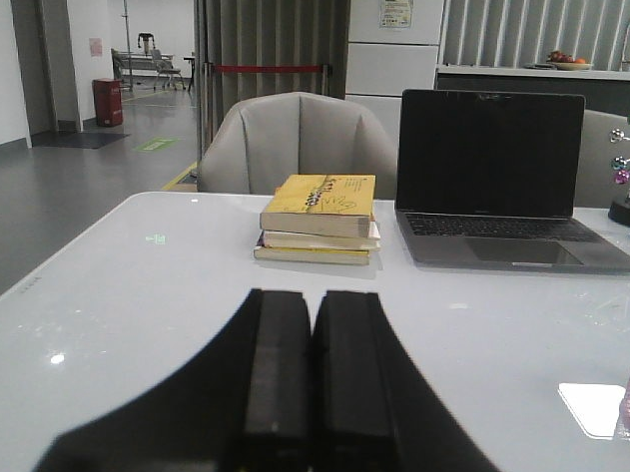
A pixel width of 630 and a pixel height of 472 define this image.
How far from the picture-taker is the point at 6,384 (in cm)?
40.4

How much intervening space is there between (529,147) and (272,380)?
82.6 centimetres

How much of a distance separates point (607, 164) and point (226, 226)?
2.605ft

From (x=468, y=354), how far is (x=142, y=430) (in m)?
0.443

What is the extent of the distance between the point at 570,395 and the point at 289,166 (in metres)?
0.865

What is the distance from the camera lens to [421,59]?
2.980 metres

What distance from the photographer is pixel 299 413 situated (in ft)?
0.251

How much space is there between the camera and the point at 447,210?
82.9 centimetres

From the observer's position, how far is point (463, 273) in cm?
63.3

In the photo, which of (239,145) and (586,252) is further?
(239,145)

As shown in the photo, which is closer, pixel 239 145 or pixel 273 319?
pixel 273 319

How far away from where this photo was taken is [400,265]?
2.130 ft

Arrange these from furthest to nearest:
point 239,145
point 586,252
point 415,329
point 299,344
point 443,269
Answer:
point 239,145 > point 586,252 > point 443,269 > point 415,329 > point 299,344

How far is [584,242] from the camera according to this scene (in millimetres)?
720

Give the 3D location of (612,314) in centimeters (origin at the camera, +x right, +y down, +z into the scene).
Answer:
(32.7, 8.6, 54.8)

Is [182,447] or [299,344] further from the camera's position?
[299,344]

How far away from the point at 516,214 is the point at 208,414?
859 millimetres

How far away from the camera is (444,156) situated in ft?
2.659

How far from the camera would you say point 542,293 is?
590mm

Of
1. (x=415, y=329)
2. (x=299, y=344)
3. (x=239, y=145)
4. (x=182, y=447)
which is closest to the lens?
(x=182, y=447)

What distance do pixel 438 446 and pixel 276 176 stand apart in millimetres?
1117

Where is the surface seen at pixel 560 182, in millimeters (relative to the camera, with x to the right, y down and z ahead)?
(409, -90, 818)

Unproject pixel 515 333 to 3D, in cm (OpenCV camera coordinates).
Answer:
(20.4, 9.9, 50.6)
